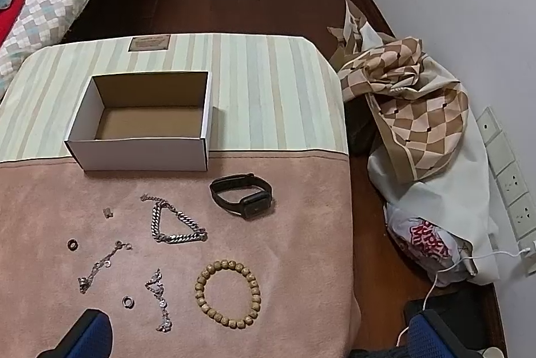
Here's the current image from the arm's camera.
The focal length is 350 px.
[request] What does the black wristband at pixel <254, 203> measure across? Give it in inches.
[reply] 2.8 in
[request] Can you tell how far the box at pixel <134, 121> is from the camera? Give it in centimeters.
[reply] 49.8 cm
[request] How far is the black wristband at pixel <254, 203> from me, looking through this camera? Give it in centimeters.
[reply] 42.5 cm
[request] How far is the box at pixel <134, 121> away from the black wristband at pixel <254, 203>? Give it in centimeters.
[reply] 23.6 cm
